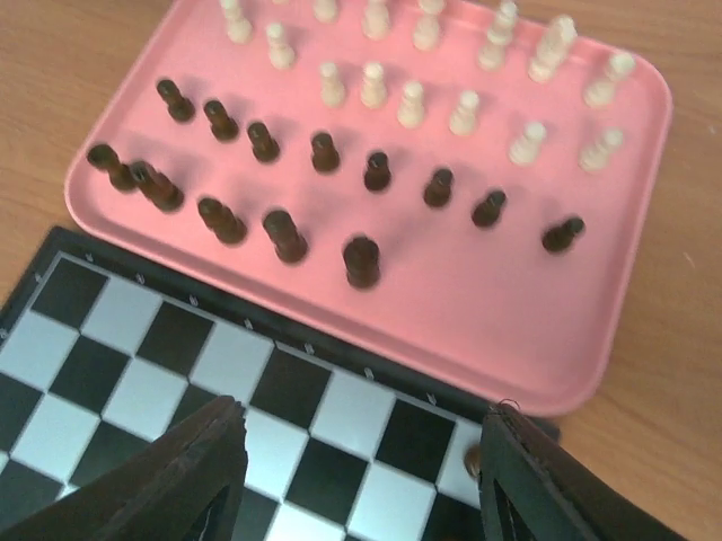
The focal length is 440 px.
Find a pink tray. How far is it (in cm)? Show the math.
Pixel: (500, 318)
Edges: (131, 72), (634, 253)
Size in pixels = √((634 − 131)² + (253 − 72)²) = 535 px
Physical size ≈ 30.6 cm
Distance from the camera = focal length × physical size / size in pixels = 440 × 30.6 / 535 = 25.2 cm
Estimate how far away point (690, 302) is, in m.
0.236
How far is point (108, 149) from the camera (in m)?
0.231
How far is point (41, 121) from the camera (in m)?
0.274
